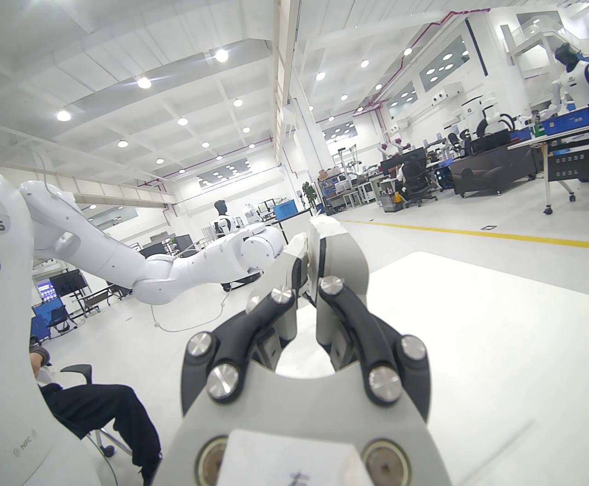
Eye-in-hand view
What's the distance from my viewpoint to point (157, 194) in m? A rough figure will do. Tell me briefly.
In this image, the depth of point (157, 194) is roughly 6.2 meters.
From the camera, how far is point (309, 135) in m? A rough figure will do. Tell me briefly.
Seen from the camera, point (309, 135) lies at a depth of 4.9 meters.
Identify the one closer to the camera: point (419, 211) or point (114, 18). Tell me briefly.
In the comparison between point (419, 211) and point (114, 18), the closer to the camera is point (114, 18).
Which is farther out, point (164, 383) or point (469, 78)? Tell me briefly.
Given point (164, 383) and point (469, 78), the farther one from the lens is point (469, 78).
